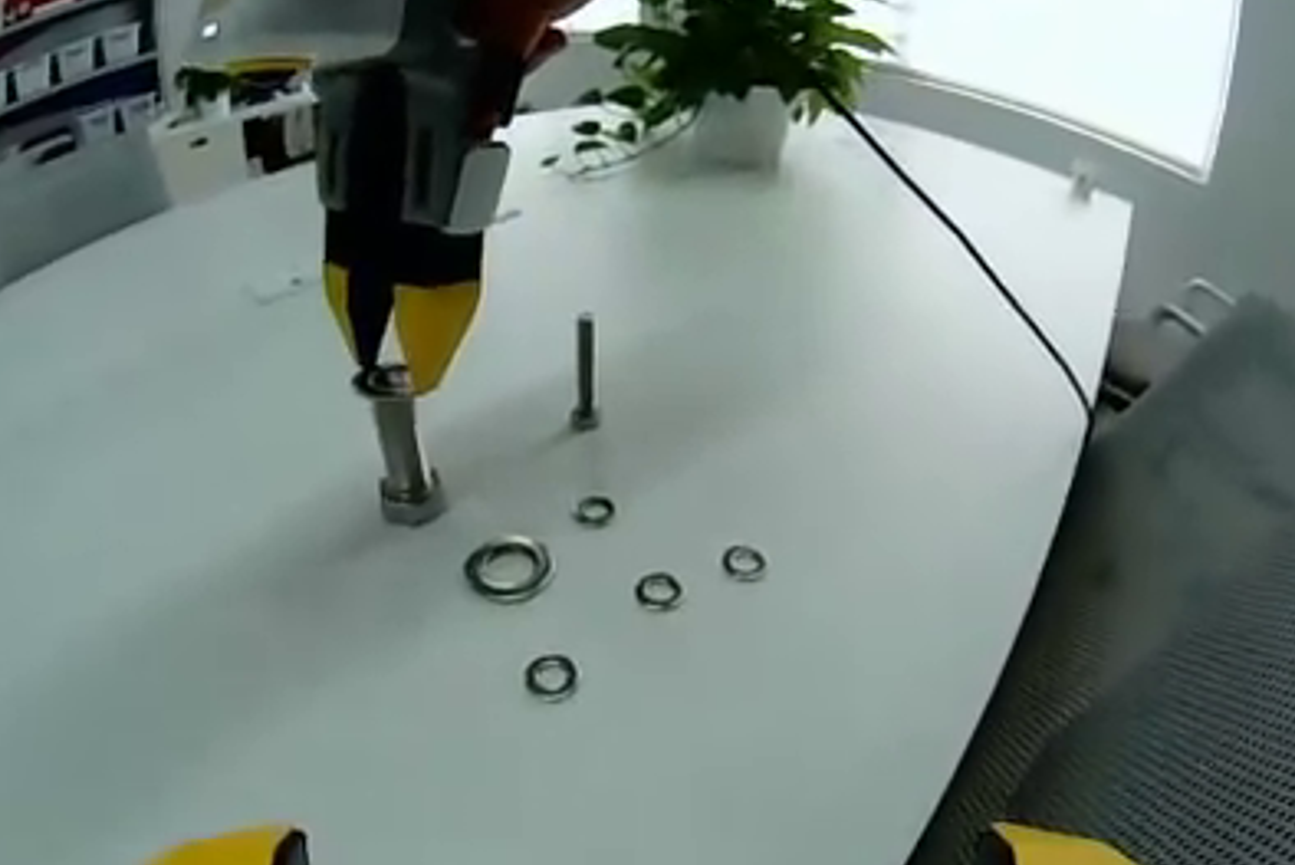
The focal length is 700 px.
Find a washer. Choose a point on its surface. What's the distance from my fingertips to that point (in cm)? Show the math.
Where the fingertips would meet: pixel (636, 864), depth ≈ 11.6 cm
Washer: pixel (507, 547), depth ≈ 29.2 cm
Ahead = object depth - fingertip depth = 29.2 - 11.6 = 17.6 cm
Right of the fingertips ≈ -5.0 cm
Down from the fingertips ≈ -5.5 cm
Straight-line distance = sqrt(ahead^2 + right^2 + down^2) = sqrt(17.6^2 + (-5.0)^2 + (-5.5)^2) = 19.1 cm
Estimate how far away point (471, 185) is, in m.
0.200
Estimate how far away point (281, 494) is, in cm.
31.5
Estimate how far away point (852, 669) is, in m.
0.250
